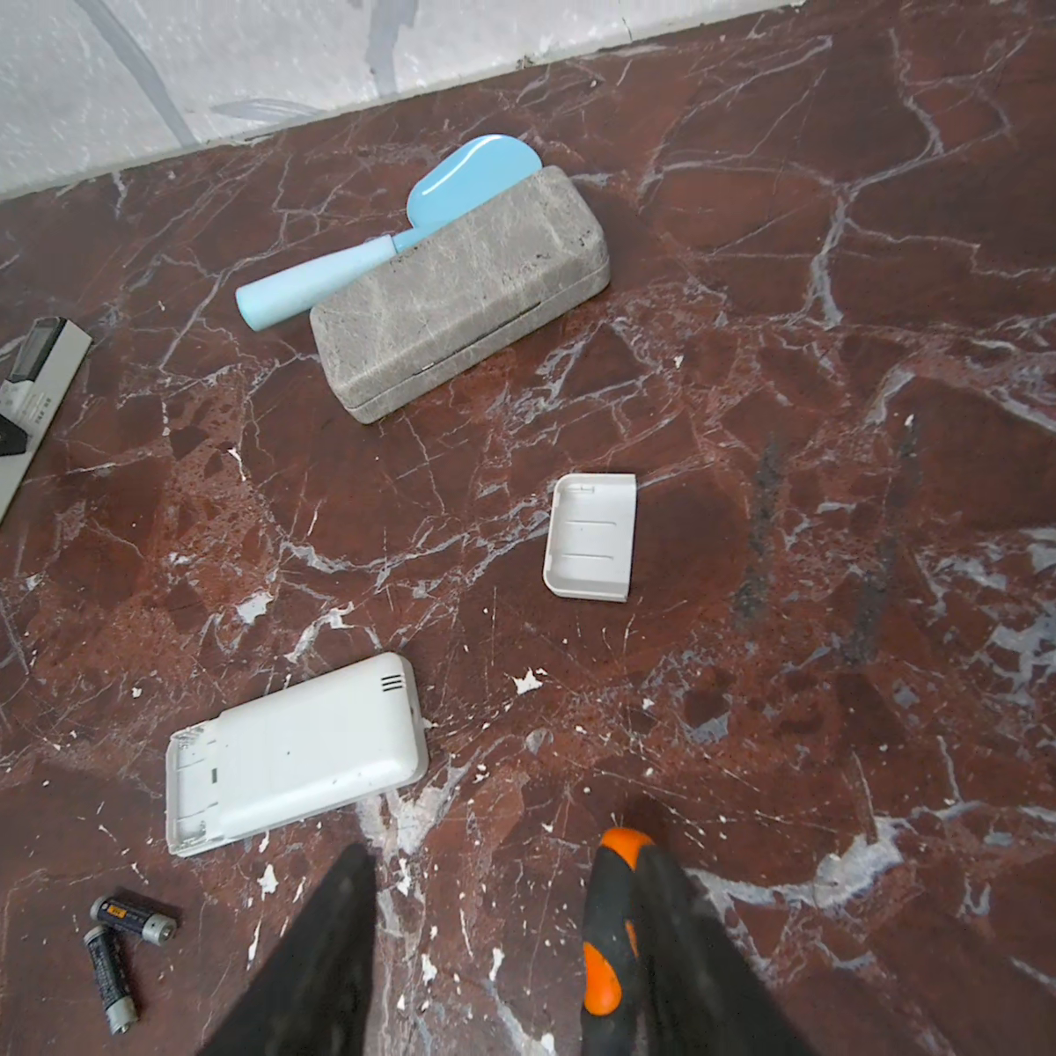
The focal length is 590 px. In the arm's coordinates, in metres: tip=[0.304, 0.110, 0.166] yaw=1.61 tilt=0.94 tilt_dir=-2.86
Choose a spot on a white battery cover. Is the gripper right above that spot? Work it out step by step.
White battery cover: at (590, 538)
Where the gripper would land: (609, 844)
Error right in the image ≈ 0.000 m
Error up in the image ≈ 0.118 m
Image right, in the arm's axes = (cos(yaw), sin(yaw)) = (cos(1.61), sin(1.61)) = (-0.039, 0.999)
Image up, in the arm's axes = (-sin(yaw), cos(yaw)) = (-0.999, -0.039)
Move = error right × image right + error up × image up = 0.000 × (-0.039, 0.999) + 0.118 × (-0.999, -0.039) = (-0.118, -0.005) m
New position = tip + move = (0.304, 0.110) + (-0.118, -0.005) = (0.186, 0.105) m
Length of the move = √((-0.118)² + (-0.005)²) = 0.118 m
Lined up (within 0.02 m)? 0.118 ≥ 0.02, so no
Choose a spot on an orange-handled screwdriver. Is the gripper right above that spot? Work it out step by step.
Orange-handled screwdriver: at (606, 922)
Where the gripper would land: (609, 844)
Error right in the image ≈ -0.003 m
Error up in the image ≈ -0.022 m
Image right, in the arm's axes = (cos(yaw), sin(yaw)) = (cos(1.61), sin(1.61)) = (-0.039, 0.999)
Image up, in the arm's axes = (-sin(yaw), cos(yaw)) = (-0.999, -0.039)
Move = error right × image right + error up × image up = -0.003 × (-0.039, 0.999) + (-0.022) × (-0.999, -0.039) = (0.022, -0.002) m
New position = tip + move = (0.304, 0.110) + (0.022, -0.002) = (0.326, 0.108) m
Length of the move = √(0.022² + (-0.002)²) = 0.022 m
Lined up (within 0.02 m)? 0.022 ≥ 0.02, so no
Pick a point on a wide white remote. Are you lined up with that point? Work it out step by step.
Wide white remote: at (294, 755)
Where the gripper would land: (609, 844)
Error right in the image ≈ -0.137 m
Error up in the image ≈ 0.033 m
Image right, in the arm's axes = (cos(yaw), sin(yaw)) = (cos(1.61), sin(1.61)) = (-0.039, 0.999)
Image up, in the arm's axes = (-sin(yaw), cos(yaw)) = (-0.999, -0.039)
Move = error right × image right + error up × image up = -0.137 × (-0.039, 0.999) + 0.033 × (-0.999, -0.039) = (-0.028, -0.138) m
New position = tip + move = (0.304, 0.110) + (-0.028, -0.138) = (0.276, -0.028) m
Length of the move = √((-0.028)² + (-0.138)²) = 0.141 m
Lined up (within 0.02 m)? 0.141 ≥ 0.02, so no
